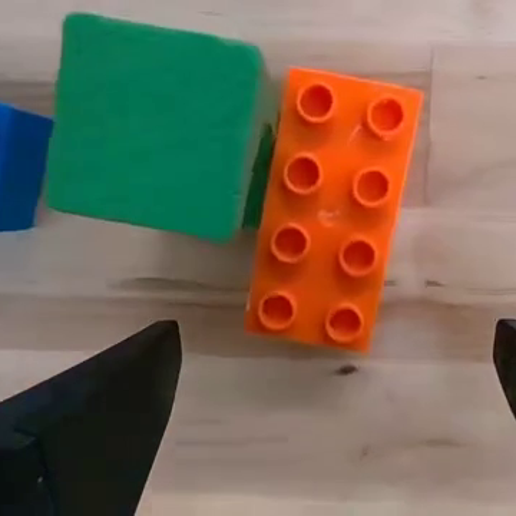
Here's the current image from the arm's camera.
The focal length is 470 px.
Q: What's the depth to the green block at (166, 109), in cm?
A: Roughly 7.0 cm from the viewpoint.
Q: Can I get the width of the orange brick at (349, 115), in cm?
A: Approximately 3.0 cm.
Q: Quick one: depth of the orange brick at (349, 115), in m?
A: The depth is 0.104 m.
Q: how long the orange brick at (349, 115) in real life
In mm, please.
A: Roughly 61 mm.
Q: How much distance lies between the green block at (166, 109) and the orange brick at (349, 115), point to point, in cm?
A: Just about 4.7 cm.
